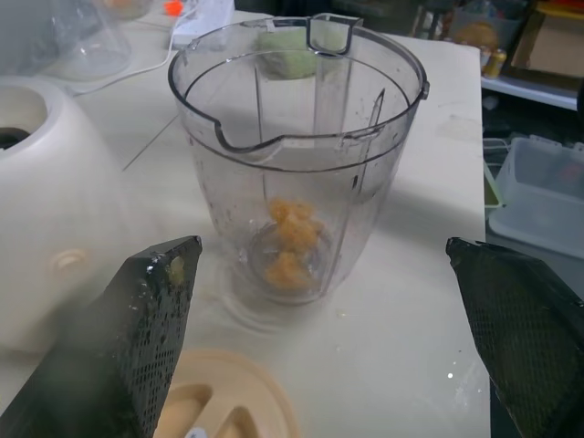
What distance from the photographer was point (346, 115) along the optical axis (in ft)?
0.810

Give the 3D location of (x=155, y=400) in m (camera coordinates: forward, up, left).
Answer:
(0.068, -0.034, 0.026)

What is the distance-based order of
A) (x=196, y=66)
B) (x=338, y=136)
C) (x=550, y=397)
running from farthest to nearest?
1. (x=196, y=66)
2. (x=338, y=136)
3. (x=550, y=397)

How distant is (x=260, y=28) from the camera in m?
0.216

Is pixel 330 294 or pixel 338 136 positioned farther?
pixel 330 294

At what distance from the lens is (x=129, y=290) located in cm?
6.4

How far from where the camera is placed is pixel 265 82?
0.244 metres

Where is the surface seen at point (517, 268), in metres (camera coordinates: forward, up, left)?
(0.072, -0.010, -0.046)

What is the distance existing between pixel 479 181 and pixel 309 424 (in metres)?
0.318

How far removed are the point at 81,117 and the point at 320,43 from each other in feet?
0.529

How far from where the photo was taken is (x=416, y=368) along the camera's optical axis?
0.258 meters

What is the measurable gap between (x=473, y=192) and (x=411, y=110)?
278 mm

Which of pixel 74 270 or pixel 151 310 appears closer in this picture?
pixel 151 310

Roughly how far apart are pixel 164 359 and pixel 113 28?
64.6 cm

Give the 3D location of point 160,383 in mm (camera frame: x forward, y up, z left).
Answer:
(70, -32, 26)

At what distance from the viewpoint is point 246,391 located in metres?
0.225

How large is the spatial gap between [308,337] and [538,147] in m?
1.207

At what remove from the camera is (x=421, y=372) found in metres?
0.256

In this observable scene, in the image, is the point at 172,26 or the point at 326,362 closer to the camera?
the point at 326,362

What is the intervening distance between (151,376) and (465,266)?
0.251 feet

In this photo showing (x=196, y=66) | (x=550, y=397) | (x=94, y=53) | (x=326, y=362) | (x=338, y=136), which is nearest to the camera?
(x=550, y=397)

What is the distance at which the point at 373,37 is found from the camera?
0.689 ft

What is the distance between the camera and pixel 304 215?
0.191 m
